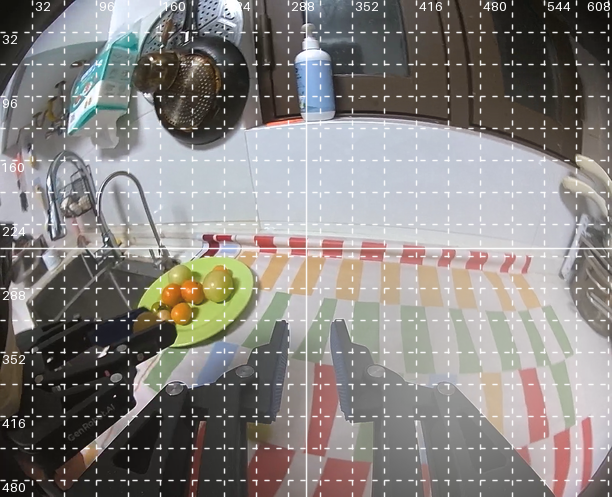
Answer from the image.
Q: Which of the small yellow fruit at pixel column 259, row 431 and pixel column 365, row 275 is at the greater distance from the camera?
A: pixel column 365, row 275
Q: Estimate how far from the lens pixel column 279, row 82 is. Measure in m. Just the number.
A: 0.356
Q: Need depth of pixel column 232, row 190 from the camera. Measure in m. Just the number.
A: 0.444
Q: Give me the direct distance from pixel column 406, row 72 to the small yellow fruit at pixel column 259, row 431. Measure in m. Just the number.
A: 0.577
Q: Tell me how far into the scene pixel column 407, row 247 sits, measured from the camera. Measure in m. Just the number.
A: 0.393
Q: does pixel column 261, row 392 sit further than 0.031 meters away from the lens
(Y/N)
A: Y
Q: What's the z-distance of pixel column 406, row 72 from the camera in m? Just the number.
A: 0.296
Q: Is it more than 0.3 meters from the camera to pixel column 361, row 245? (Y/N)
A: Y
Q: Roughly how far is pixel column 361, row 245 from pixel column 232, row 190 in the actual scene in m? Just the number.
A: 0.276
